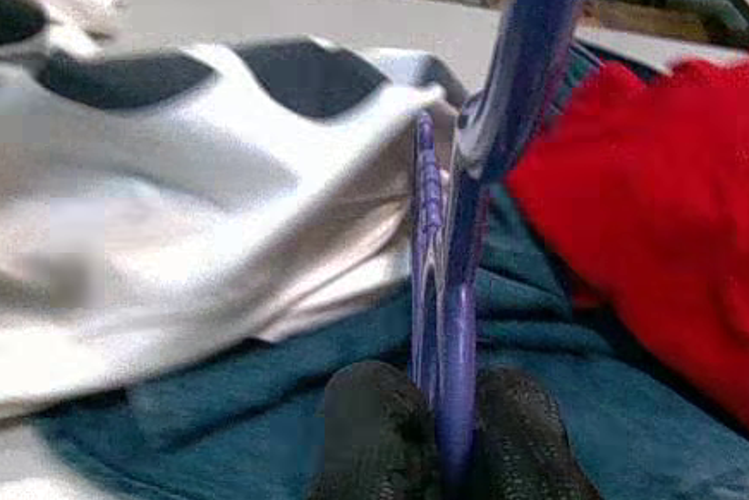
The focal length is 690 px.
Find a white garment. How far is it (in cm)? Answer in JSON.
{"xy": [79, 250], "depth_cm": 23.2}
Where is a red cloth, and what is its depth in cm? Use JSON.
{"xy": [741, 205], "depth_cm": 25.3}
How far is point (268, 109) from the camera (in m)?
0.233
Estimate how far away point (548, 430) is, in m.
0.076
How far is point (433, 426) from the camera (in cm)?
7.9
